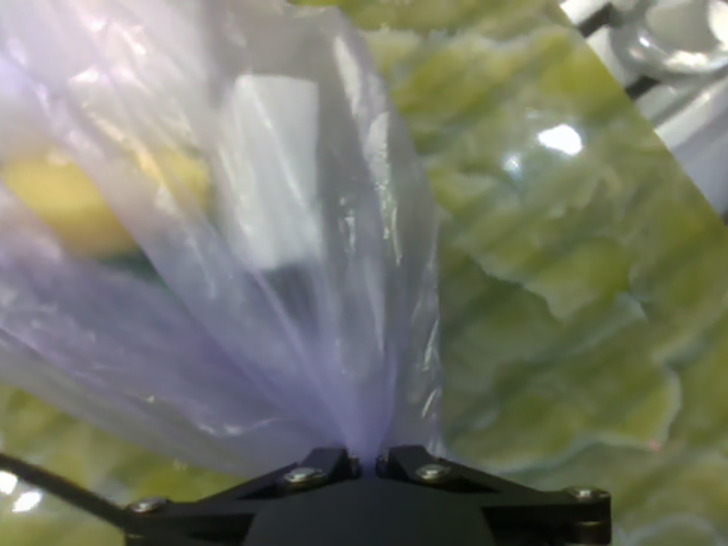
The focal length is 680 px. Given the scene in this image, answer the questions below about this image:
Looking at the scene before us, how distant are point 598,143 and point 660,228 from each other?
5.2 cm

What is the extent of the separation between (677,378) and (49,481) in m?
0.311

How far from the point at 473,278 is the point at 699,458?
14.2 cm

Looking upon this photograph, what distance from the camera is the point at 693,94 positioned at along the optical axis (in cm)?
34.3

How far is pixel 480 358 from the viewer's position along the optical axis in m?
0.338

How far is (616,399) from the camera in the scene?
33.7 cm

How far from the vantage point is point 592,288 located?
13.32 inches

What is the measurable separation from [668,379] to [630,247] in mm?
68

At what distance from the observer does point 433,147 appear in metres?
0.340

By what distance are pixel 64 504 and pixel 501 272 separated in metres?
0.241

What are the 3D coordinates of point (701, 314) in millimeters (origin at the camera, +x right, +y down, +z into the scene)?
(167, 21, 338)

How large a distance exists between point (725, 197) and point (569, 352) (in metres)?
0.111

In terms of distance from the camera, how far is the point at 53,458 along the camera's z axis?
33.8 centimetres

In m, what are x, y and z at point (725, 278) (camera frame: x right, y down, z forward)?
(0.180, 0.003, 0.338)

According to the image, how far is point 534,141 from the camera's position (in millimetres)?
340

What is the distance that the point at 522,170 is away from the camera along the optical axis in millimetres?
340

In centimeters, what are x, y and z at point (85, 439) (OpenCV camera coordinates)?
(-13.5, 8.1, 33.8)

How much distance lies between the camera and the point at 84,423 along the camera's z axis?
33.8 centimetres
